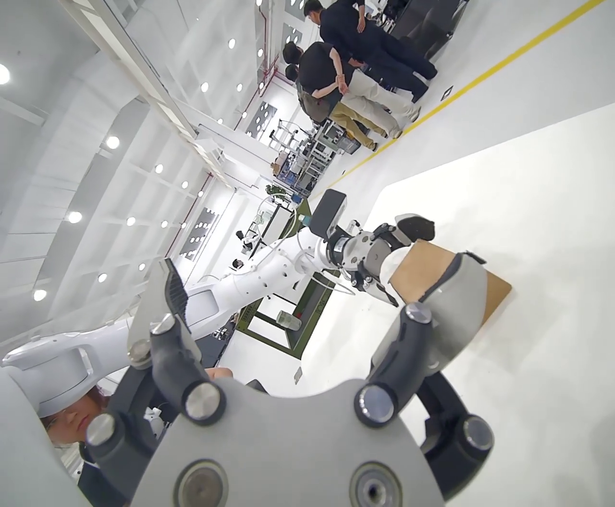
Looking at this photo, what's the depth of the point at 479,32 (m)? 1.79 m
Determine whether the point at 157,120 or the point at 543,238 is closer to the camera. The point at 543,238
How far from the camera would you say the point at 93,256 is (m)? 4.39 m
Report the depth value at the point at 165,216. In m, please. 5.91 m
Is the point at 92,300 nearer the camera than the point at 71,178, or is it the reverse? The point at 71,178
